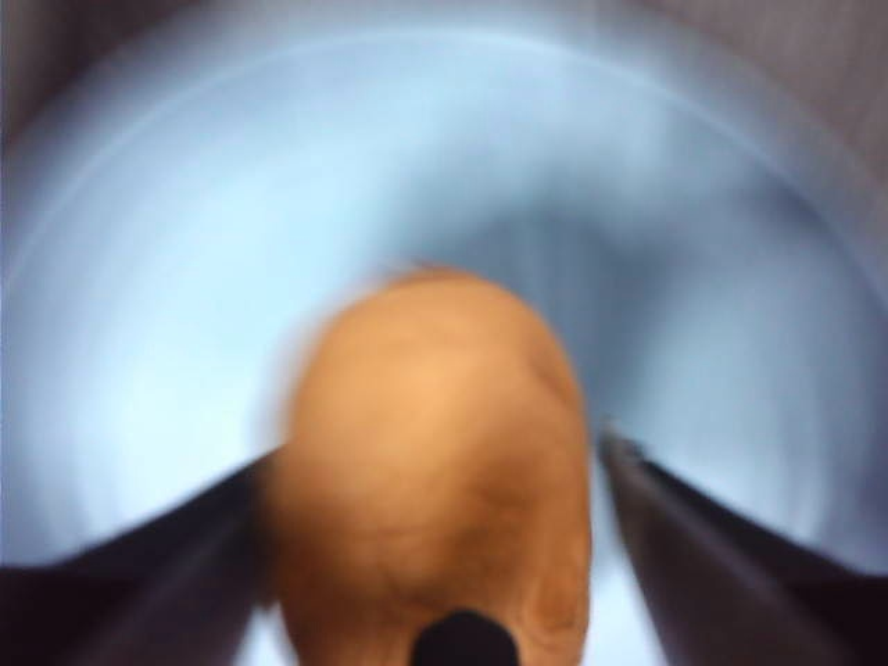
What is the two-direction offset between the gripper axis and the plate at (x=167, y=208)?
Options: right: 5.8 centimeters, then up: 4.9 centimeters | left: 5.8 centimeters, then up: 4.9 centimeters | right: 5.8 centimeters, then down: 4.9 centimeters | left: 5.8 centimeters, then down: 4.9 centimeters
left: 5.8 centimeters, then up: 4.9 centimeters
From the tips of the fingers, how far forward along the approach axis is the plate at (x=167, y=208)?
1.3 centimeters
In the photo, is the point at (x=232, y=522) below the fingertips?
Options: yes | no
yes
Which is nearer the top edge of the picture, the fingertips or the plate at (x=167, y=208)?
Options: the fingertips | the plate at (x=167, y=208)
the plate at (x=167, y=208)
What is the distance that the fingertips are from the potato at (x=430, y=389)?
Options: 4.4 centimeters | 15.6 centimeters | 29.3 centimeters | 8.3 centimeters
4.4 centimeters
